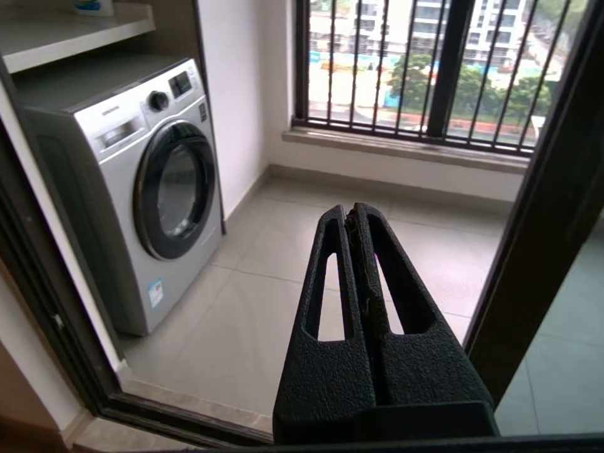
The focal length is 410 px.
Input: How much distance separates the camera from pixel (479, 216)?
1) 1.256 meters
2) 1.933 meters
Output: 2
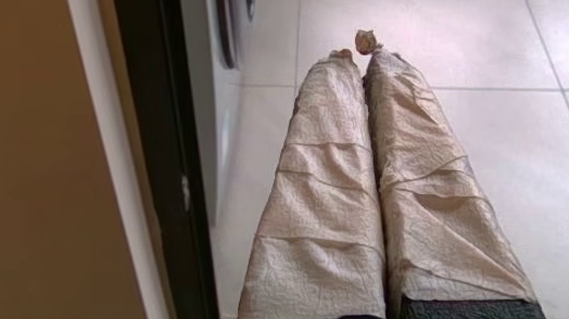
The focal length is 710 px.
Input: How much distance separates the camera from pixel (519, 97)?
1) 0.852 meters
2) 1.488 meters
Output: 2
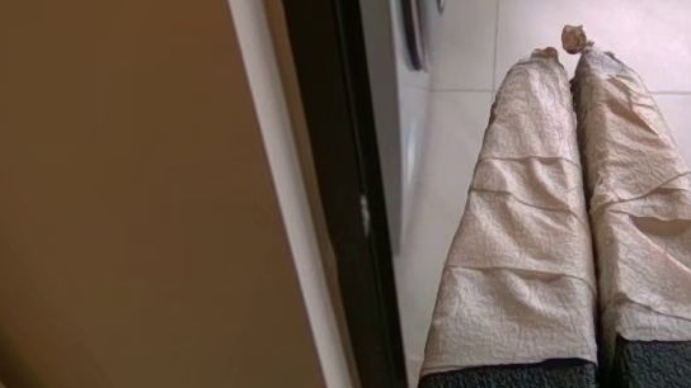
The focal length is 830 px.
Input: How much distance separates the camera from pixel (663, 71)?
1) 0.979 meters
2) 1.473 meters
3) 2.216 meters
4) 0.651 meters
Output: 2
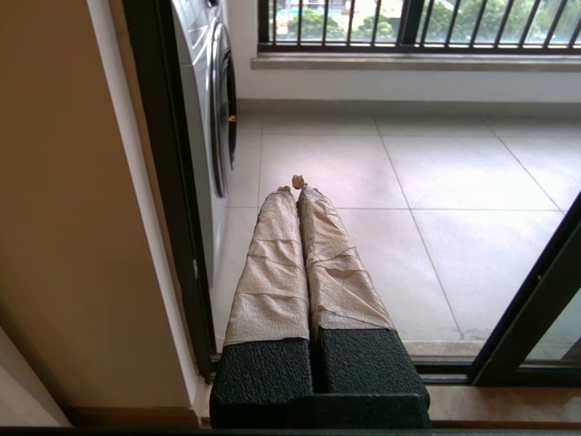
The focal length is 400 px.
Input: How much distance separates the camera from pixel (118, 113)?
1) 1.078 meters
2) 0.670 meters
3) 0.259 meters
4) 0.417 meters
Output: 4
